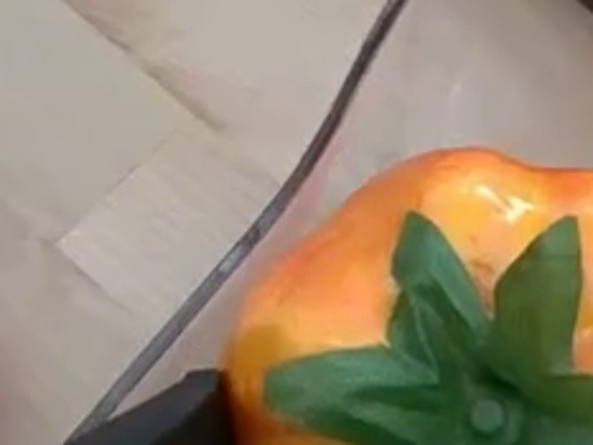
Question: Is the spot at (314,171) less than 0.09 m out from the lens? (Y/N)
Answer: N

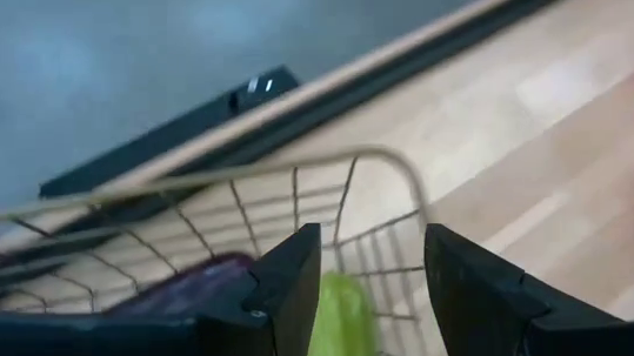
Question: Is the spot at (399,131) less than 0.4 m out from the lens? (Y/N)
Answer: Y

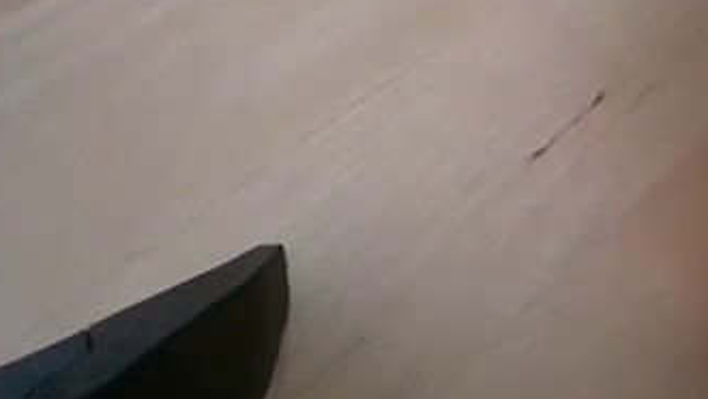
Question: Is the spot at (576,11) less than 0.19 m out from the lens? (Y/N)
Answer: Y

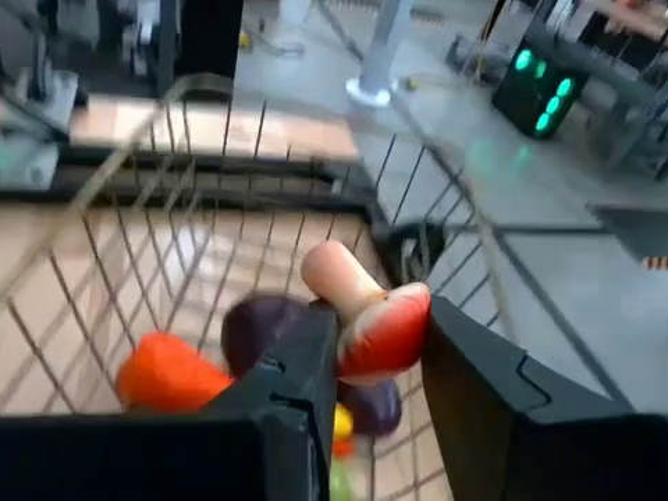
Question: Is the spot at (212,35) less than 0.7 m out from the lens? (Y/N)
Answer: N

